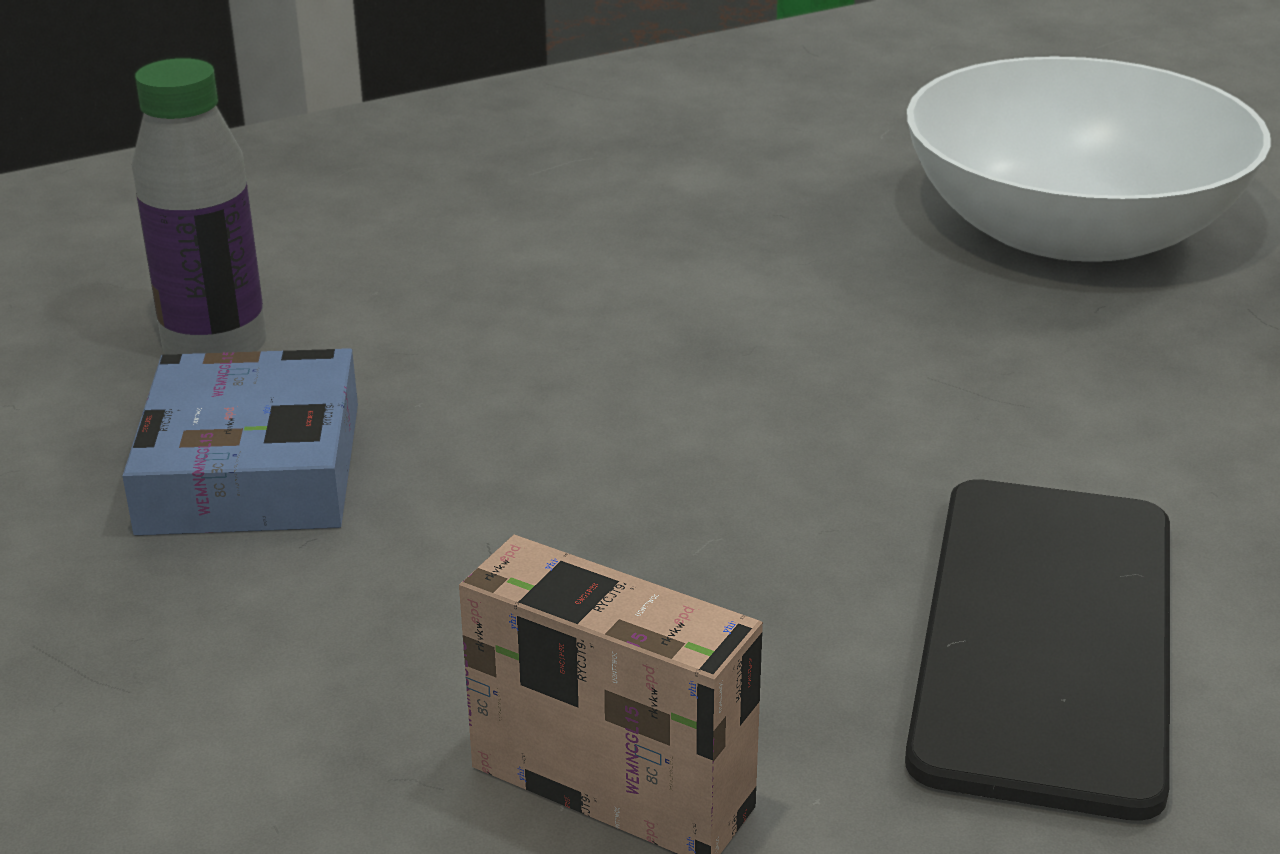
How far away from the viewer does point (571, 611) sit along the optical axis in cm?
50.9

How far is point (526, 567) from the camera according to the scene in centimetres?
52.6

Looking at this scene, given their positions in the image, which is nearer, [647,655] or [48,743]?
[647,655]

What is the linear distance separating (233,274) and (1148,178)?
43.8 cm

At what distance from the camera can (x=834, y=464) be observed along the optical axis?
27.51 inches

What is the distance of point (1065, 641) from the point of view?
596 mm

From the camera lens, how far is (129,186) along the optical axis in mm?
912

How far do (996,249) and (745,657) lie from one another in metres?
0.400

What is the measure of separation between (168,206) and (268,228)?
148 millimetres

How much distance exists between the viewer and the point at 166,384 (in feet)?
2.291

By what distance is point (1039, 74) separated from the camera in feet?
2.978

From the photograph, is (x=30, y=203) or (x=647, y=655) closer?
(x=647, y=655)

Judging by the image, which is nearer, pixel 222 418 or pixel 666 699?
pixel 666 699

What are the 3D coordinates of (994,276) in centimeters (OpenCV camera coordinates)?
(16.0, -6.8, 82.6)

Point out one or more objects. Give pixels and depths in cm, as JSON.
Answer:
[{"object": "phone", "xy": [1048, 652], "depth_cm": 59.1}, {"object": "bowl", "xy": [1085, 152], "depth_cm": 90.5}]

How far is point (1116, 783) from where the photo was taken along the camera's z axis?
54.0 cm

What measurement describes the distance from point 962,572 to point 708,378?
16.5 centimetres

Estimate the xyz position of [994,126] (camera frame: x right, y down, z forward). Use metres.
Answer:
(0.175, -0.148, 0.904)
